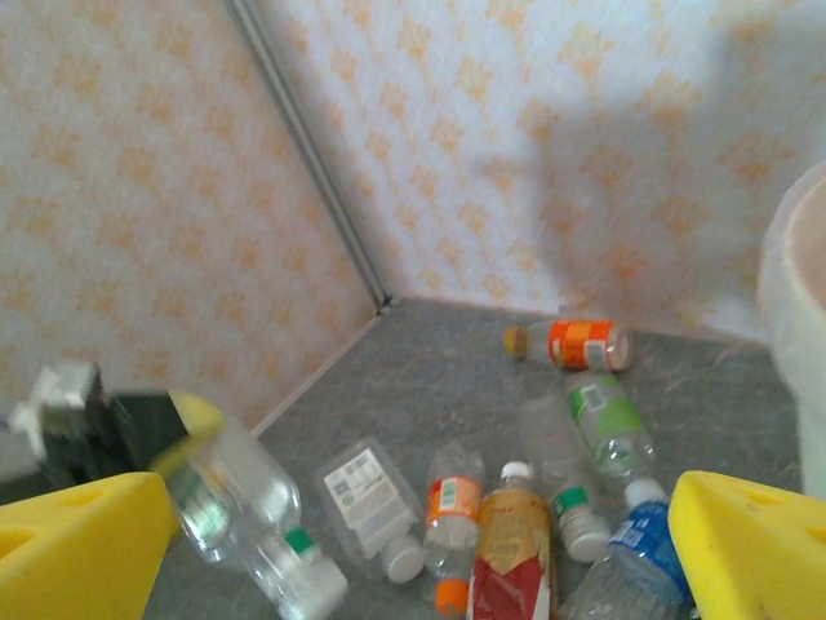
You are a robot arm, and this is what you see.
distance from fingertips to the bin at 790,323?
19.1 cm.
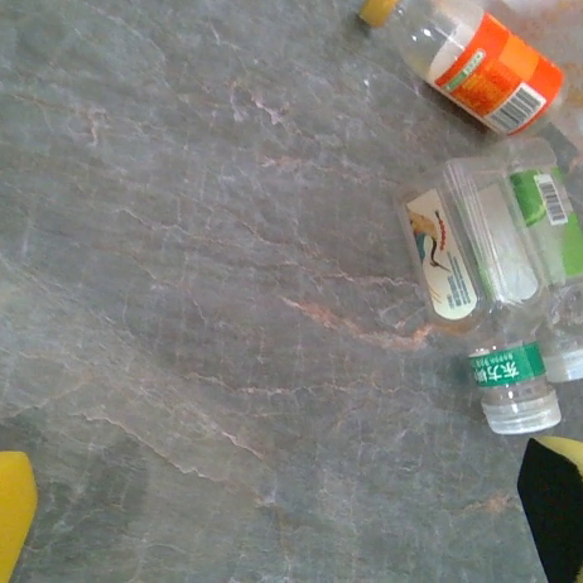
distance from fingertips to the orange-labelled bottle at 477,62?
34.0 cm.
